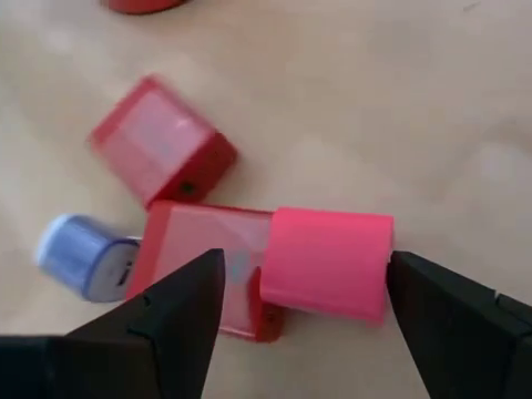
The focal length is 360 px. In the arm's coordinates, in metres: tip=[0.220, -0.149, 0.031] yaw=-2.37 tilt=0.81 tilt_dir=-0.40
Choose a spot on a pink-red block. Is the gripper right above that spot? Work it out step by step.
Pink-red block: pixel (326, 266)
Going straight down, the gripper lands at: (304, 262)
Offset right in the picture ≈ 0.008 m
Offset up in the picture ≈ -0.002 m
Picture right, in the arm's axes = (cos(yaw), sin(yaw)) = (cos(-2.37), sin(-2.37)) = (-0.717, -0.697)
Picture up, in the arm's axes = (-sin(yaw), cos(yaw)) = (0.697, -0.717)
Move = offset right * picture right + offset up * picture up = 0.008 * (-0.717, -0.697) + (-0.002) * (0.697, -0.717) = (-0.007, -0.004) m
Target = tip + move = (0.220, -0.149) + (-0.007, -0.004) = (0.213, -0.153) m
Length of the move = sqrt((-0.007)^2 + (-0.004)^2) = 0.008 m
Lined up (within 0.02 m)? 0.008 < 0.02, so yes
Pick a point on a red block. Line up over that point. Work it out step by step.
Red block: pixel (237, 246)
Going straight down, the gripper lands at: (304, 262)
Offset right in the picture ≈ -0.024 m
Offset up in the picture ≈ 0.008 m
Picture right, in the arm's axes = (cos(yaw), sin(yaw)) = (cos(-2.37), sin(-2.37)) = (-0.717, -0.697)
Picture up, in the arm's axes = (-sin(yaw), cos(yaw)) = (0.697, -0.717)
Move = offset right * picture right + offset up * picture up = -0.024 * (-0.717, -0.697) + 0.008 * (0.697, -0.717) = (0.023, 0.011) m
Target = tip + move = (0.220, -0.149) + (0.023, 0.011) = (0.243, -0.138) m
Length of the move = sqrt(0.023^2 + 0.011^2) = 0.025 m
Lined up to begin with (within 0.02 m)? 0.025 >= 0.02, so no
